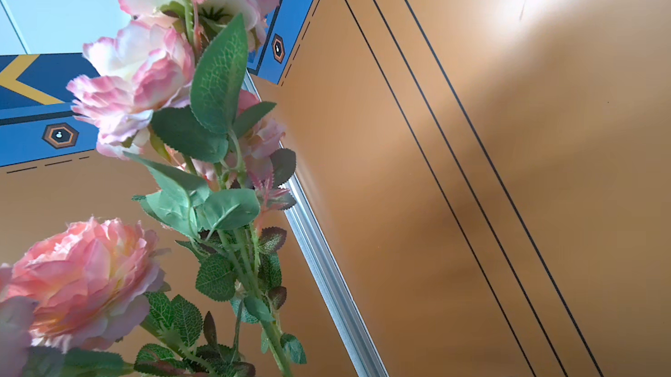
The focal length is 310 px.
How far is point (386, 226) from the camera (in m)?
0.50
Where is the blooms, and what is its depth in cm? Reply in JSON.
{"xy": [85, 280], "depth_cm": 15.4}
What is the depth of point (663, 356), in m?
0.27
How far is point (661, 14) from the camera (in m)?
0.21
